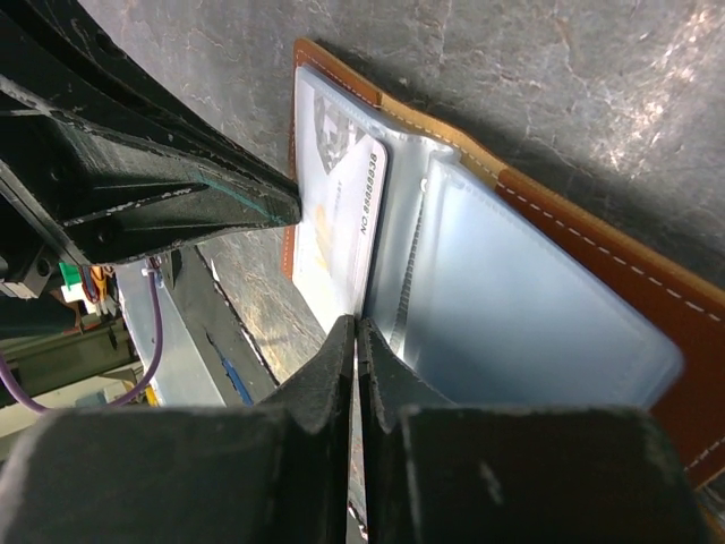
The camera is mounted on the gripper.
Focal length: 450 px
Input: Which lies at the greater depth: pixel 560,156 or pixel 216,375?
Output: Pixel 216,375
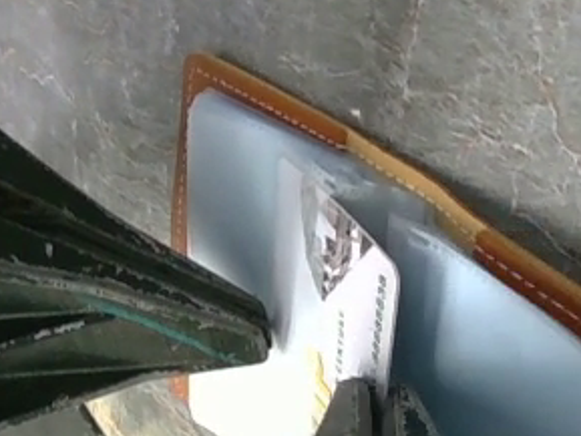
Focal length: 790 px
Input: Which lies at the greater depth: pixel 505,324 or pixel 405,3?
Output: Pixel 405,3
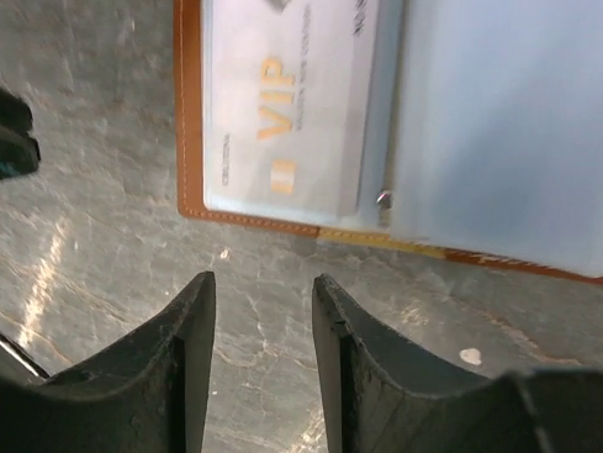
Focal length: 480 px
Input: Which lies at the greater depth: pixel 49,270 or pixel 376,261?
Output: Pixel 49,270
